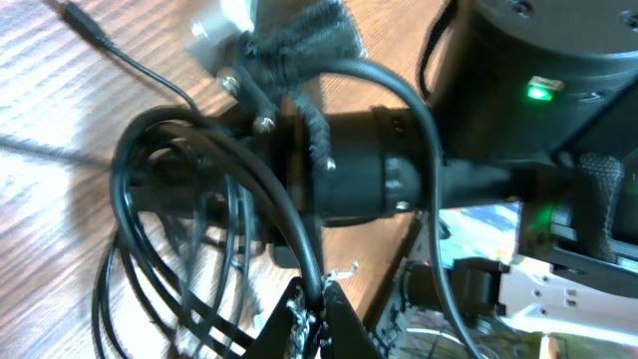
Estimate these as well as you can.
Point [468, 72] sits 110 millimetres from the camera.
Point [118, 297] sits 246 millimetres from the camera.
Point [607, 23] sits 90 millimetres from the camera.
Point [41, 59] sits 222 millimetres from the camera.
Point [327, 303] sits 76 millimetres from the camera.
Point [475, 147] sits 127 millimetres from the camera.
